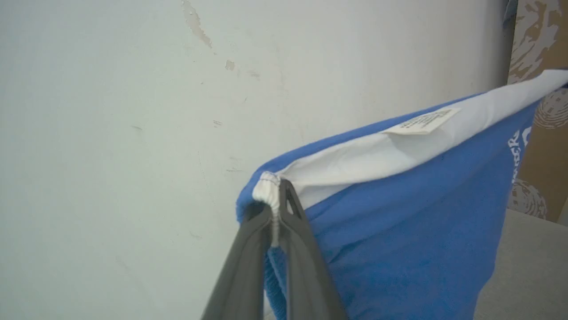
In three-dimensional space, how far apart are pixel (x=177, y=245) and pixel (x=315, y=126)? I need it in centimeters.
38.2cm
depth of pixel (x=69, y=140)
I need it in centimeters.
31.4cm
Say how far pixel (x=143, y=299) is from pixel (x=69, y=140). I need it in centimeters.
32.8cm
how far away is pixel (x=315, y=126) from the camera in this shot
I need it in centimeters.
49.3cm
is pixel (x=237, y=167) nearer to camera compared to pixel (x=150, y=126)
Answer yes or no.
no
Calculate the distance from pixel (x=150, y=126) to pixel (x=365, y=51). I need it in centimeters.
47.7cm
